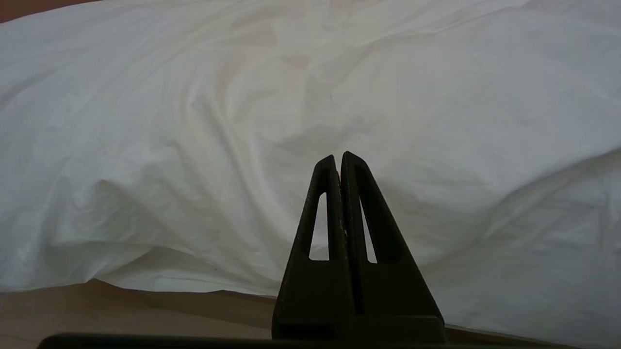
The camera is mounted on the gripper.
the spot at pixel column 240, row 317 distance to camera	76.8 centimeters
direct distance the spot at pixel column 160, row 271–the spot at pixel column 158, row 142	27.0 centimeters
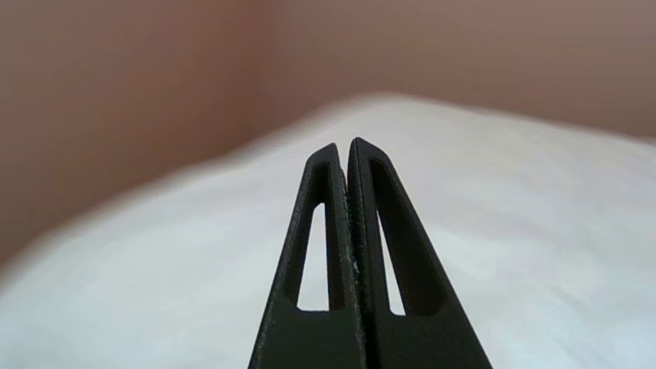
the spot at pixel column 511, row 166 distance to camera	127.6 centimeters
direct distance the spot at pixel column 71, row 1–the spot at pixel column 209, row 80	90.9 centimeters
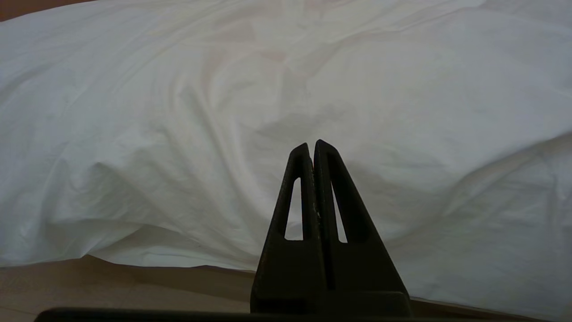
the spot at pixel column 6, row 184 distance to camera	35.6 centimeters
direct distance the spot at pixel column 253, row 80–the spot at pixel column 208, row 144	9.2 centimeters
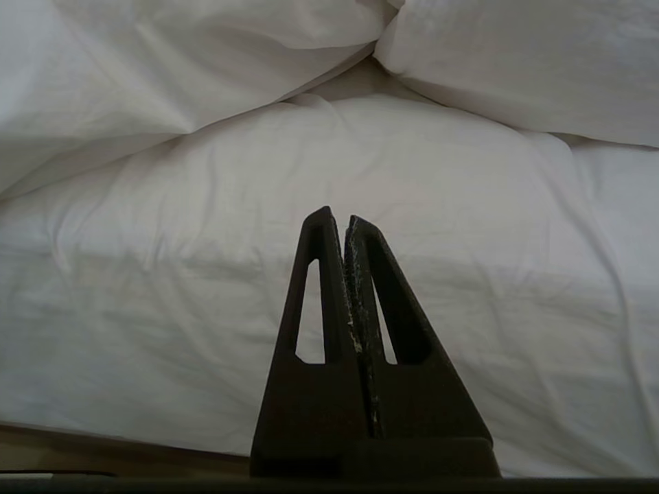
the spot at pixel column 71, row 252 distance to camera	28.0 centimeters
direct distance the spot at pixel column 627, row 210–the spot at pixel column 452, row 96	13.3 centimeters
